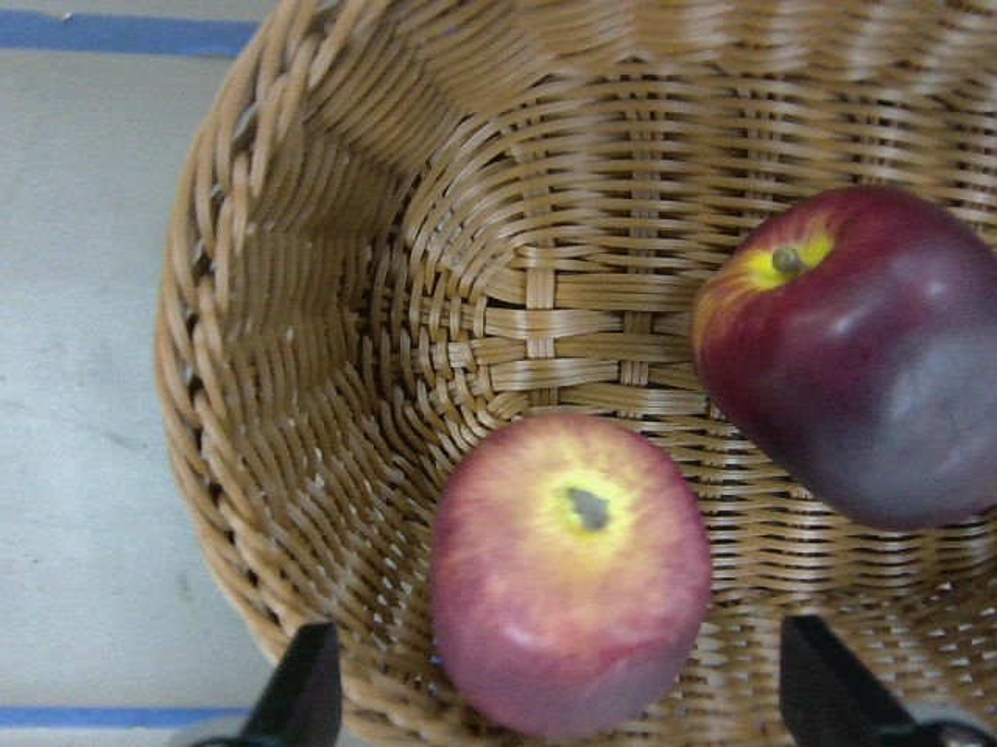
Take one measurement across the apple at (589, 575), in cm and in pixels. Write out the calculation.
Physical size ≈ 6.8 cm
Opposite edges: (430, 575), (711, 575)
Apparent size = 711 - 430 = 281 px
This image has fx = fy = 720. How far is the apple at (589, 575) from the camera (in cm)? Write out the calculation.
Depth = focal length * physical size / apparent size = 720 * 6.8 / 281 = 17.4 cm
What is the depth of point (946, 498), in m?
0.16
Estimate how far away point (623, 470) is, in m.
0.18
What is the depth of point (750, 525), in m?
0.24
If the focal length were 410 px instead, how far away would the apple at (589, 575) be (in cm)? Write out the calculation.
Depth = focal length * physical size / apparent size = 410 * 6.8 / 281 = 9.9 cm
